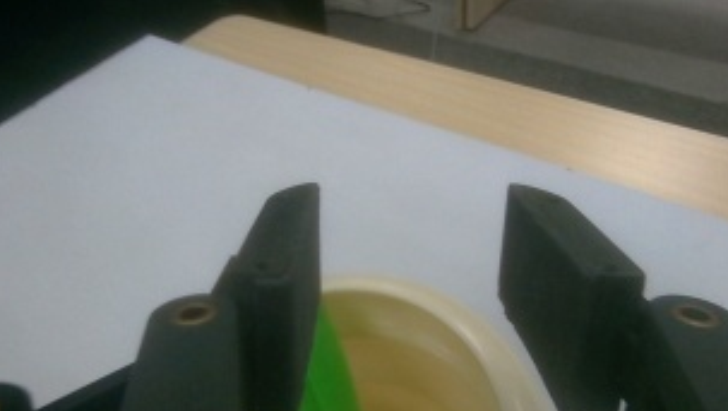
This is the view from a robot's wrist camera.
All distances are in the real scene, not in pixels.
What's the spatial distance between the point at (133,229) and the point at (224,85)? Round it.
approximately 15 cm
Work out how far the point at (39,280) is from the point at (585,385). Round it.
approximately 30 cm
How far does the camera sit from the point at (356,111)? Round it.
approximately 37 cm
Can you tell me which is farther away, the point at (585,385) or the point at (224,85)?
the point at (224,85)
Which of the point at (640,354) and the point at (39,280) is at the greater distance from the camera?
the point at (39,280)
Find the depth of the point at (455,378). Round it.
approximately 14 cm
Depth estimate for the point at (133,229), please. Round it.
approximately 31 cm
